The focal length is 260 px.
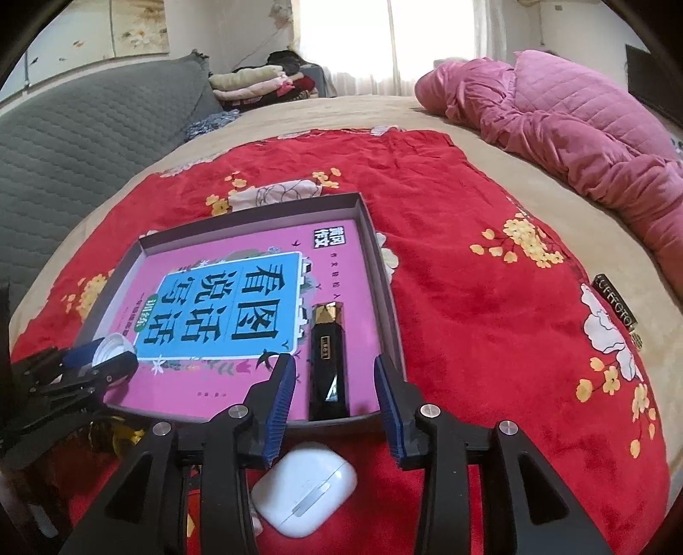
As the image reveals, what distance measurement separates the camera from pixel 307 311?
0.200 meters

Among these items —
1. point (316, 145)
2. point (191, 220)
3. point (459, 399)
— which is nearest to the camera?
point (459, 399)

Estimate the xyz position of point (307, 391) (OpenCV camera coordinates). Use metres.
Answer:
(-0.018, 0.061, 0.156)

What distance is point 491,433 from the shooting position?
0.066 metres

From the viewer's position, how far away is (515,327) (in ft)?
0.578

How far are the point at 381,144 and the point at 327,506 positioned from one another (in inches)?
22.28

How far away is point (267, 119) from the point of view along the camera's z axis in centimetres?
92.8

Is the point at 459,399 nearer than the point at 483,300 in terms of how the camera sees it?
Yes

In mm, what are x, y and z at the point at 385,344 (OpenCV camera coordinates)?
(31, 33, 166)

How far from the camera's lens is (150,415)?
11.6cm

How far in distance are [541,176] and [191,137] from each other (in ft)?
4.779

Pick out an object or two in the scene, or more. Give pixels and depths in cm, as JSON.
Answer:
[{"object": "tube", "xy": [328, 363], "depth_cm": 14.4}]

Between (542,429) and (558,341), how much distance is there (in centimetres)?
7.7

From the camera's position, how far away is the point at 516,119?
17.66 inches

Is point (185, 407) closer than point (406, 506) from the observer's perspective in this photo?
No

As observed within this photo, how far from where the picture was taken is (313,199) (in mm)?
270

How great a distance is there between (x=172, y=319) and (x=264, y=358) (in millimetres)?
109

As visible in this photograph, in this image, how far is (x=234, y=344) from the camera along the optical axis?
0.185 m
